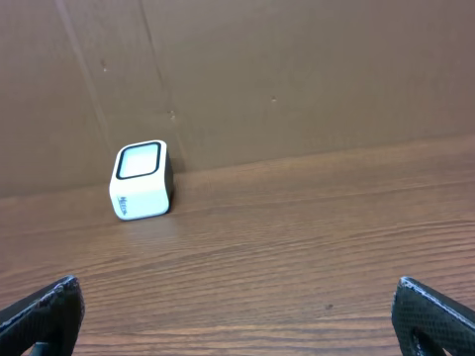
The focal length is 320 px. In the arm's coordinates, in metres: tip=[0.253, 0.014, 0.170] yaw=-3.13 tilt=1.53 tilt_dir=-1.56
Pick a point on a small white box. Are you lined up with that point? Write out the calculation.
Small white box: at (141, 187)
Spot straight below the gripper: below the picture
Gap right in the picture ≈ -0.173 m
Gap up in the picture ≈ 0.363 m
Picture right, in the arm's axes = (cos(yaw), sin(yaw)) = (cos(-3.13), sin(-3.13)) = (-1.000, -0.012)
Picture up, in the arm's axes = (-sin(yaw), cos(yaw)) = (0.012, -1.000)
Move = gap right · picture right + gap up · picture up = -0.173 · (-1.000, -0.012) + 0.363 · (0.012, -1.000) = (0.177, -0.361) m
New position = tip + move = (0.253, 0.014) + (0.177, -0.361) = (0.430, -0.347) m
Distance to move = √(0.177² + (-0.361)²) = 0.402 m
Lined up (within 0.02 m)? 0.402 ≥ 0.02, so no
